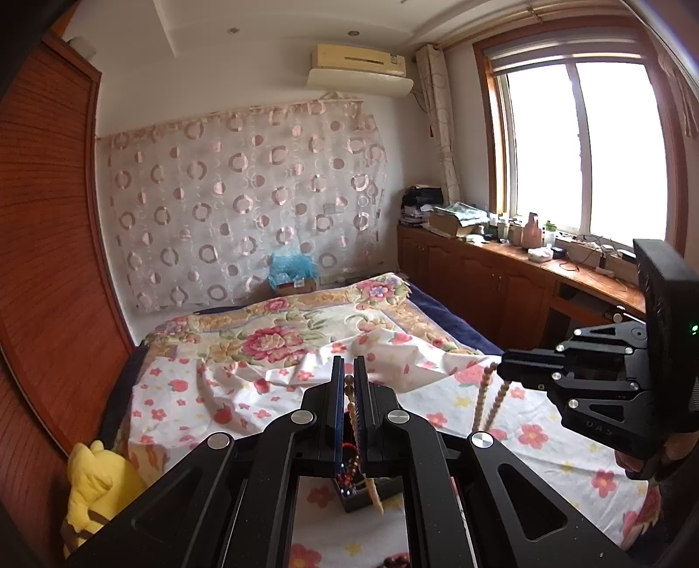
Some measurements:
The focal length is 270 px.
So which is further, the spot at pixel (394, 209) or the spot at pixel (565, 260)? spot at pixel (394, 209)
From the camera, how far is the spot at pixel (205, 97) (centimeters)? 139
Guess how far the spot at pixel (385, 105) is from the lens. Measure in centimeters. 190
